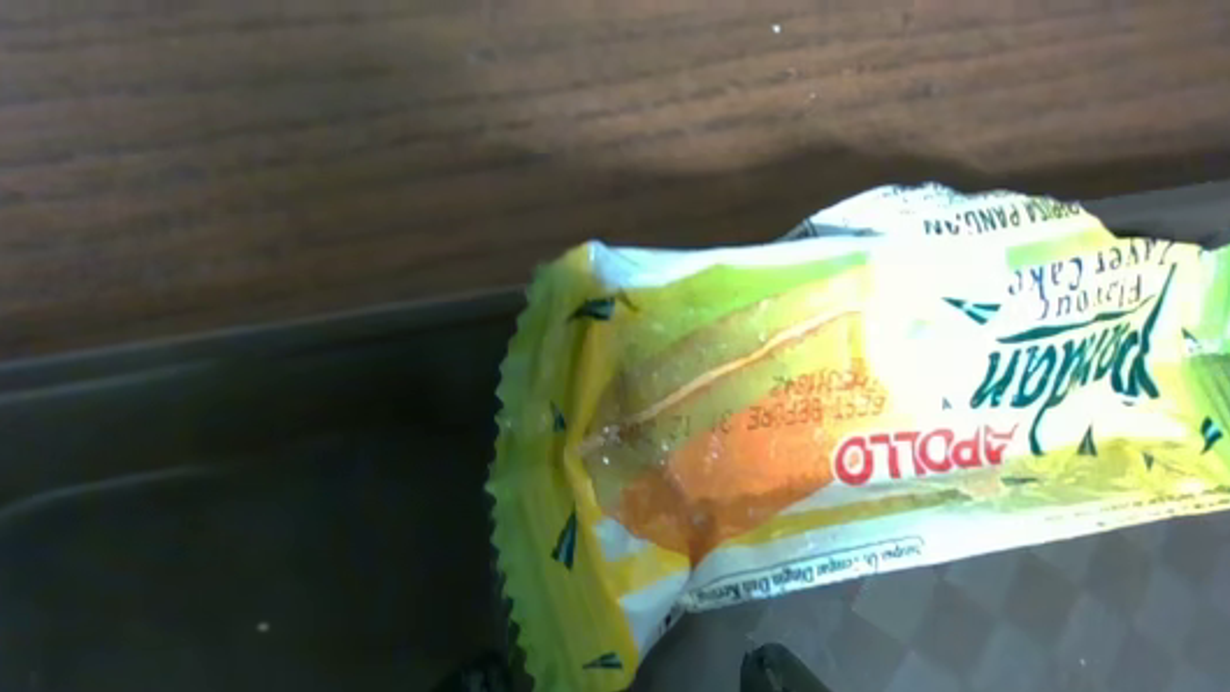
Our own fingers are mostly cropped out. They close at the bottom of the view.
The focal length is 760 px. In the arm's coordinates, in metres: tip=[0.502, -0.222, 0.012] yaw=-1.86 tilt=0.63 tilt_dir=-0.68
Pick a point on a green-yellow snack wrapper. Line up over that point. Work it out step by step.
Green-yellow snack wrapper: pixel (894, 419)
Where the gripper would land: (589, 664)
Error right in the picture ≈ 0.037 m
Error up in the picture ≈ 0.035 m
Picture right, in the arm's axes = (cos(yaw), sin(yaw)) = (cos(-1.86), sin(-1.86)) = (-0.285, -0.958)
Picture up, in the arm's axes = (-sin(yaw), cos(yaw)) = (0.958, -0.285)
Move = error right * picture right + error up * picture up = 0.037 * (-0.285, -0.958) + 0.035 * (0.958, -0.285) = (0.023, -0.045) m
Goal = tip + move = (0.502, -0.222) + (0.023, -0.045) = (0.525, -0.267) m
Distance to move = sqrt(0.023^2 + (-0.045)^2) = 0.051 m
Lined up to begin with (within 0.02 m)? 0.051 >= 0.02, so no
